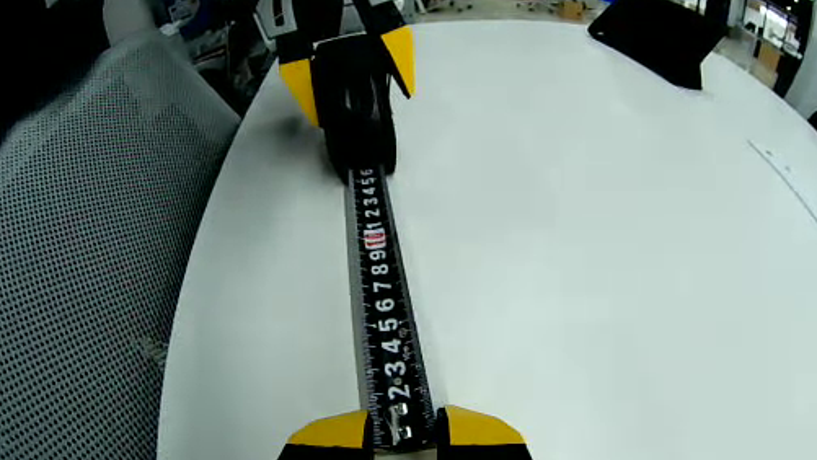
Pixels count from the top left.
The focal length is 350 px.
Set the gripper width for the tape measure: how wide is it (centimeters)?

Approx. 2.5 cm

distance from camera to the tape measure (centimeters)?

Approx. 11.8 cm

